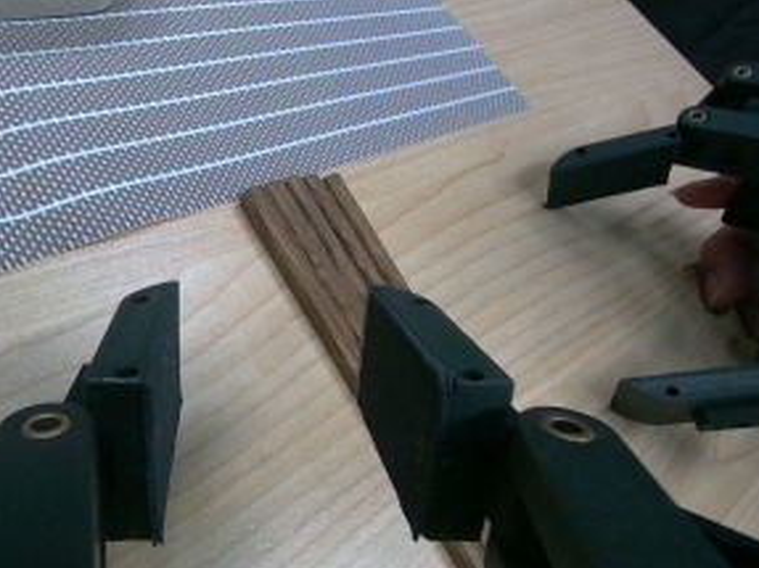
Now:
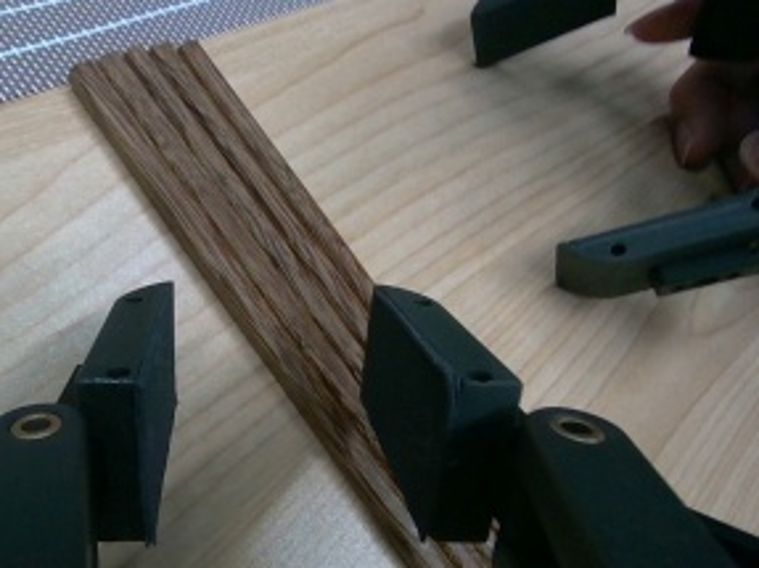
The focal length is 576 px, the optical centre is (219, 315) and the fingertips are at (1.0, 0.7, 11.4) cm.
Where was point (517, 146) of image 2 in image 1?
[578, 281]
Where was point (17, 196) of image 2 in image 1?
[202, 296]
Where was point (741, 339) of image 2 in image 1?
[757, 467]
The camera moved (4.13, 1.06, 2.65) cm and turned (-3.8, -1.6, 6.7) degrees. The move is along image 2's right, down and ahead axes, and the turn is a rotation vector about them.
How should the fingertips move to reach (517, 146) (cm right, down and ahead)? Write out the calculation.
Same point in image 1: (578, 281)
Lens distortion: small
Corrected for the turn = (578, 281) rotated by (3.8, 1.6, -6.7) degrees = (595, 198)
Disparity in x = 595 - 517 = 78 px
Pixels from centre = 595 - 219 = 376 px
Depth = (focal length * move right - pixels from centre * move ahead) / disparity = (576 * 4.13 - 376 * 2.65) / 78 = (2378.88 - 996.4) / 78 = 1382.48 / 78 = 17.7 cm
Right of the camera = (x - centre x) * depth / focal length = (517 - 219) * 17.7 / 576 = 9.2 cm
Down from the camera = (y - centre y) * depth / focal length = (146 - 315) * 17.7 / 576 = -5.2 cm
From the fingertips = (right, down, depth) - fingertips = (9.2, -5.2, 17.7) - (1.0, 0.7, 11.4) = (8.2, -5.9, 6.3) cm
Is that point where the fingertips would close? no
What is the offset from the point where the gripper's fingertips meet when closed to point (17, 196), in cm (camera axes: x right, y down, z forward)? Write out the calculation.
Same point in image 1: (202, 296)
Lens distortion: small
Corrected for the turn = (202, 296) rotated by (3.8, 1.6, -6.7) degrees = (214, 259)
Disparity in x = 214 - 17 = 197 px
Pixels from centre = 214 - 219 = -5 px
Depth = (focal length * move right - pixels from centre * move ahead) / disparity = (576 * 4.13 - (-5) * 2.65) / 197 = (2378.88 - (-13.25)) / 197 = 2392.13 / 197 = 12.1 cm
Right of the camera = (x - centre x) * depth / focal length = (17 - 219) * 12.1 / 576 = -4.2 cm
Down from the camera = (y - centre y) * depth / focal length = (196 - 315) * 12.1 / 576 = -2.5 cm
From the fingertips = (right, down, depth) - fingertips = (-4.2, -2.5, 12.1) - (1.0, 0.7, 11.4) = (-5.2, -3.2, 0.7) cm
Is that point where the fingertips would close? no
